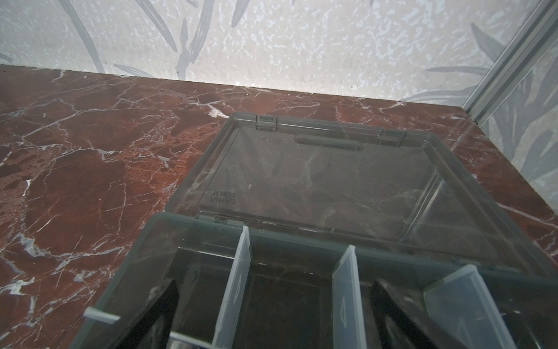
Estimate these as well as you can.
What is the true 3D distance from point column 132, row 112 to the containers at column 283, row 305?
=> 361 mm
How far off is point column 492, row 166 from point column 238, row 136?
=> 352 mm
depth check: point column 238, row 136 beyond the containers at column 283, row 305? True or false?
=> true
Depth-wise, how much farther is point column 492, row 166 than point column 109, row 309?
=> 145 mm
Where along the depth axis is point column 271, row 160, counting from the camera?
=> 262 mm
